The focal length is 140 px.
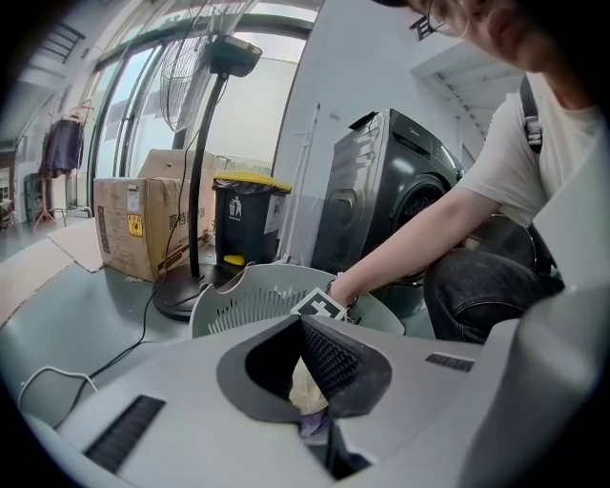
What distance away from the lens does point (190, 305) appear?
0.445m

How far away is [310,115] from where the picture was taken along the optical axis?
87.5 centimetres

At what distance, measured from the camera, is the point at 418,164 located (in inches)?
14.66

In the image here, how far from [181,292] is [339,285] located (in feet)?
2.045

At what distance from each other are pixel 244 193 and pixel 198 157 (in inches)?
9.80

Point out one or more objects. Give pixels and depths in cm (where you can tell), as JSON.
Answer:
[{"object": "basket", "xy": [243, 304], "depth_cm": 31.8}, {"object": "cardboard box", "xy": [134, 224]}, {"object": "dark washing machine", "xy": [386, 211], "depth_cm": 42.2}, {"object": "yellow-lidded bin", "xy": [243, 214], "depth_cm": 71.9}]

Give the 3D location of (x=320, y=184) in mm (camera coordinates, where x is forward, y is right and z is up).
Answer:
(975, 137, 438)

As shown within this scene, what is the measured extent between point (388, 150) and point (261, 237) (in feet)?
2.245

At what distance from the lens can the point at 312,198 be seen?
2.887ft

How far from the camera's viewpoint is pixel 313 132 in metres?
0.584

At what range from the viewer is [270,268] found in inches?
13.64

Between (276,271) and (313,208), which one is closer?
(276,271)

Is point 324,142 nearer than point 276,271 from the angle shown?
No

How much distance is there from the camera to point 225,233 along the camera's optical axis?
2.594 feet

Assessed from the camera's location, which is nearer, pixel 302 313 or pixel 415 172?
pixel 302 313

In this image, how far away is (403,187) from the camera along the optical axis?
1.300 feet

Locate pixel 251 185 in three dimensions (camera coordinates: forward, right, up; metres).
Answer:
(0.623, -0.232, 0.282)

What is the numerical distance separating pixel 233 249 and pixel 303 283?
0.626 metres
